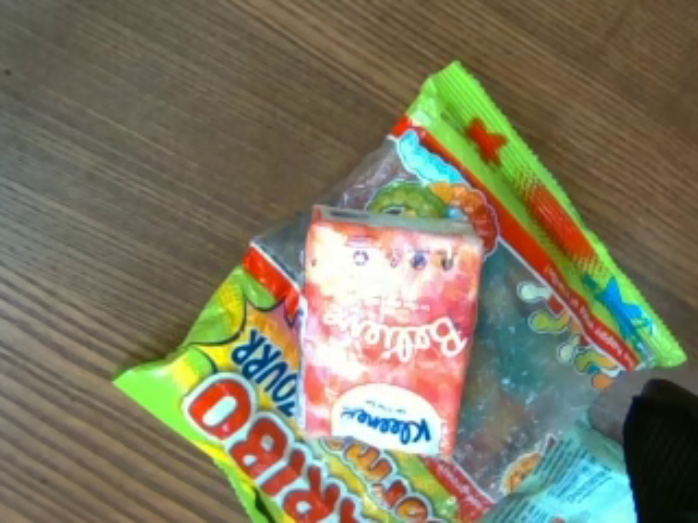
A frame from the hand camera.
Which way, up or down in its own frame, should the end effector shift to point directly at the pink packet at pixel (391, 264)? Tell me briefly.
It's down.

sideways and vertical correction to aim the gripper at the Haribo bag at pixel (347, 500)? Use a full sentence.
Getting the TCP in line with the Haribo bag at pixel (347, 500) takes 2.5 cm right and 14.2 cm down.

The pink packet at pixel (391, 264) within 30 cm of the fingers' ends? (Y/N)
Y

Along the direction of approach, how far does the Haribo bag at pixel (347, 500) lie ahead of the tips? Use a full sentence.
The remaining forward travel before the fingers are even with the Haribo bag at pixel (347, 500) is 10.2 cm.

